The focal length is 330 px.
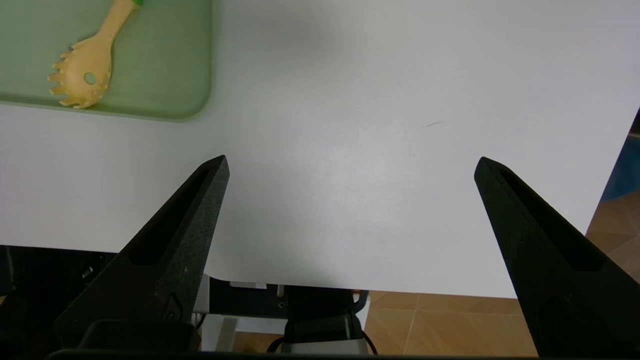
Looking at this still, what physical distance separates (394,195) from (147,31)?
0.868 feet

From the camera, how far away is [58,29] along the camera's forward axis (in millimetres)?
261

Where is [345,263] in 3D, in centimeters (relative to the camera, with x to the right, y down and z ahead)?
(2.4, 8.8, 34.9)

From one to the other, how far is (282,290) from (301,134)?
0.268 metres

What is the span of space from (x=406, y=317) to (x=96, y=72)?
1.419m

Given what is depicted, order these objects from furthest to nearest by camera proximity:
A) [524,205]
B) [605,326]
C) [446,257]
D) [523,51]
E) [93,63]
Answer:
[446,257]
[523,51]
[93,63]
[524,205]
[605,326]

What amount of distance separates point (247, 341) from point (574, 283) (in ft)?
4.672

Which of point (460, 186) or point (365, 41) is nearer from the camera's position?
point (365, 41)

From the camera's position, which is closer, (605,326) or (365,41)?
(605,326)

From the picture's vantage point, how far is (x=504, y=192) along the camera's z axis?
0.098 m

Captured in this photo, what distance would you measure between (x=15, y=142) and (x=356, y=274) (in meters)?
0.347

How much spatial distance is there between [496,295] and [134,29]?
45.5 centimetres

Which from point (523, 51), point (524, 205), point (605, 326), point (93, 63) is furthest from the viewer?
point (523, 51)

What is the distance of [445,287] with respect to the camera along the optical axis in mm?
368

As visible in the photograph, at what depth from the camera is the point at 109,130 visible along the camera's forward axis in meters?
0.289

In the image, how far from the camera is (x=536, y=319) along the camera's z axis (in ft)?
0.268

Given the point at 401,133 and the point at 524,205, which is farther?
the point at 401,133

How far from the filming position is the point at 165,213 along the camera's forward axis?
0.086 m

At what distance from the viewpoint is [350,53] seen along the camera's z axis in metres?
0.282

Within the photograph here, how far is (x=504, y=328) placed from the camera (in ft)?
4.764

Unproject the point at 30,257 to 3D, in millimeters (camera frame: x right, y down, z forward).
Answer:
(-370, 96, 407)

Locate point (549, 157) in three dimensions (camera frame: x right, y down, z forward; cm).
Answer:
(23.0, -2.5, 32.6)

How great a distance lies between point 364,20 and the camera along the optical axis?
0.275 meters
